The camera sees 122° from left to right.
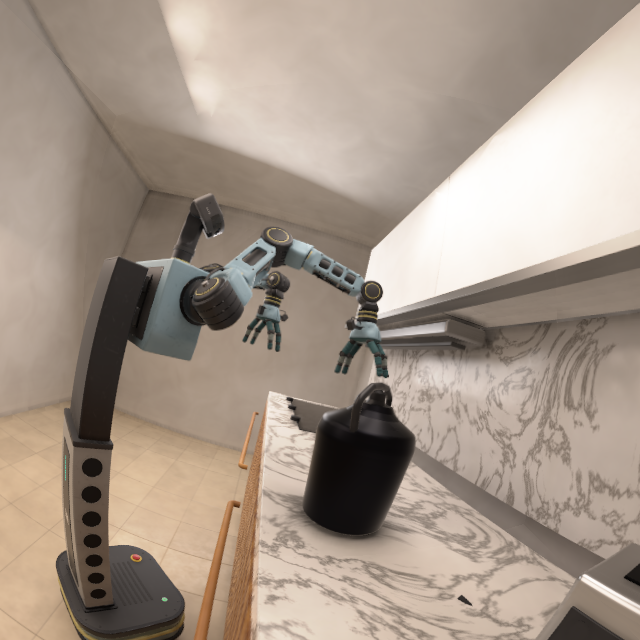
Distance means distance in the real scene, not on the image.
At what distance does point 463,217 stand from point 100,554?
167.0 cm

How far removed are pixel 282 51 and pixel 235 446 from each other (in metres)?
3.49

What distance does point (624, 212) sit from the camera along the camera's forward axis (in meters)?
0.34

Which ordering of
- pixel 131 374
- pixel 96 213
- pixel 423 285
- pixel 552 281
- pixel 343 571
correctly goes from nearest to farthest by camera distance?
pixel 343 571, pixel 552 281, pixel 423 285, pixel 96 213, pixel 131 374

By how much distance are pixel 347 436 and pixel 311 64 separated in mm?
1693

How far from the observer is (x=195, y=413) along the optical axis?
3031 millimetres

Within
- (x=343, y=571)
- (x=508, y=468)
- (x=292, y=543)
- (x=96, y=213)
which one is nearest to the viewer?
(x=343, y=571)

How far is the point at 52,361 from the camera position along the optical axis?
82.56 inches

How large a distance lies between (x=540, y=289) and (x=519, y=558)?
0.63m

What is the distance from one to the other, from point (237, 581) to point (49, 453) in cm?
193.4

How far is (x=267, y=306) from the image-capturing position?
1005 millimetres

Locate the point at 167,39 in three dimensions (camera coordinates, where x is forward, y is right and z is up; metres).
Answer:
(1.010, -0.858, 1.578)

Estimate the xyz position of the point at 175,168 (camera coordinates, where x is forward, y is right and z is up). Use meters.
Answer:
(2.559, -1.470, 1.541)

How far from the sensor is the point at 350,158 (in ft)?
6.46

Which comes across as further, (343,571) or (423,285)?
(423,285)

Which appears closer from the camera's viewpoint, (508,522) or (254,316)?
(508,522)

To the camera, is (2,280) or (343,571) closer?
(343,571)

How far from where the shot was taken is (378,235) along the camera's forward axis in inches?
123.52

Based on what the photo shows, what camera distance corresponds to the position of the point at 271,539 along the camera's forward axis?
1.439ft

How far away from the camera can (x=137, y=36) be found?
3.111ft

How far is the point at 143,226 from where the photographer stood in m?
3.10

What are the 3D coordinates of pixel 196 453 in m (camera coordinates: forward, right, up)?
(2.618, -1.224, -1.323)

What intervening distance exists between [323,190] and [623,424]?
2611mm
